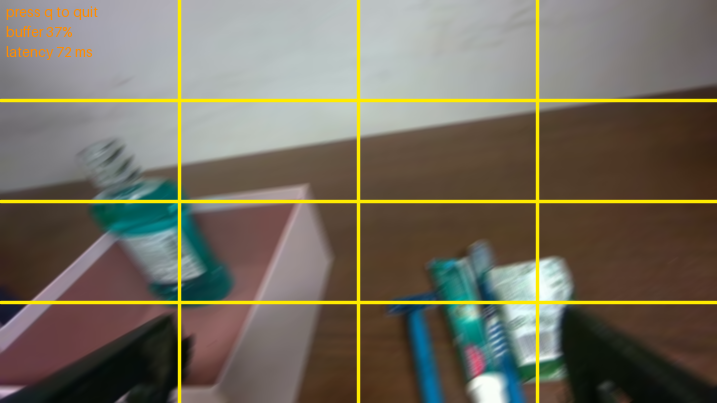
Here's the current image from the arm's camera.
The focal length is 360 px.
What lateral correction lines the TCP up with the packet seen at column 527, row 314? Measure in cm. Right: 11.4 cm.
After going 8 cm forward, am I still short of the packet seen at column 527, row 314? Yes.
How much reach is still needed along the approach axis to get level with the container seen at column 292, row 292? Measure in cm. Approx. 14.8 cm.
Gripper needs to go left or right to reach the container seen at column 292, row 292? Left.
